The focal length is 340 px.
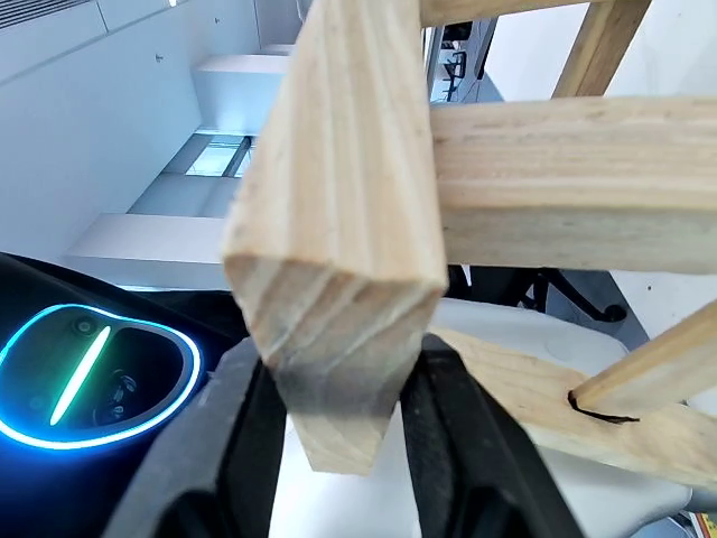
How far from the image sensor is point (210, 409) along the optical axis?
63 millimetres

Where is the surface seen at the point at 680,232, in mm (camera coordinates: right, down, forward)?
(63, -12, 65)

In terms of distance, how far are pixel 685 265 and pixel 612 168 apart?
0.090 feet

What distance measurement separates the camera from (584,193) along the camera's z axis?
0.064 metres

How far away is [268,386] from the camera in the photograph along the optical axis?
0.072 metres

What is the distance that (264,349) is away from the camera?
6.6 cm

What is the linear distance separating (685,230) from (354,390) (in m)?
0.072

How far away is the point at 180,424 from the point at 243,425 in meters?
0.011

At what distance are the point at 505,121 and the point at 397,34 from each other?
0.105ft

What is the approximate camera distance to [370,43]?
3.00 inches

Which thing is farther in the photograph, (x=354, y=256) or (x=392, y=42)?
(x=392, y=42)

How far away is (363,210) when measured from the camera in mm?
58

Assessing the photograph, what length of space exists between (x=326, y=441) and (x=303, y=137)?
8.4 centimetres

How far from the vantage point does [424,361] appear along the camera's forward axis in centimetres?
7.3

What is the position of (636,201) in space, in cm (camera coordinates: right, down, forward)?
(5.2, -1.8, 6.2)

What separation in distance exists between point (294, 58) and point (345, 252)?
0.166 feet

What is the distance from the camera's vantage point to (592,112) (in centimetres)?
7.3

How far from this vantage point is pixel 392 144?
0.209 feet

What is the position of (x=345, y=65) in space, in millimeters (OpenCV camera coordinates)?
(-2, -50, 73)

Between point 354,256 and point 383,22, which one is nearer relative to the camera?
point 354,256
